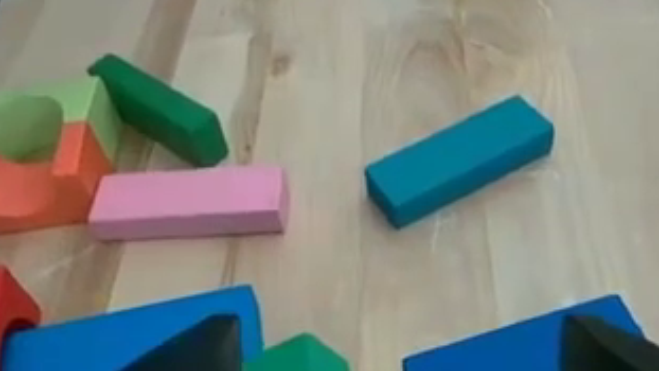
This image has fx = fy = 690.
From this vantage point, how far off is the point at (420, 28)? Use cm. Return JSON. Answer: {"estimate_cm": 34.1}
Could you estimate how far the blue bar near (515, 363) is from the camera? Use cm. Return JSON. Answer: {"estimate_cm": 20.2}
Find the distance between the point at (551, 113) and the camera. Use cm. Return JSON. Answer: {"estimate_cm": 28.8}
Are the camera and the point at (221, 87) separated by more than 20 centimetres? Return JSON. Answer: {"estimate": true}
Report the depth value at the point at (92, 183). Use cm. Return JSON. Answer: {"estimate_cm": 27.7}
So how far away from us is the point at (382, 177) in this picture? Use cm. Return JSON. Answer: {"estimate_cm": 25.9}
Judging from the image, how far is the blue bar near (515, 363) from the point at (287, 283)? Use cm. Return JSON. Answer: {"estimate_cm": 8.7}
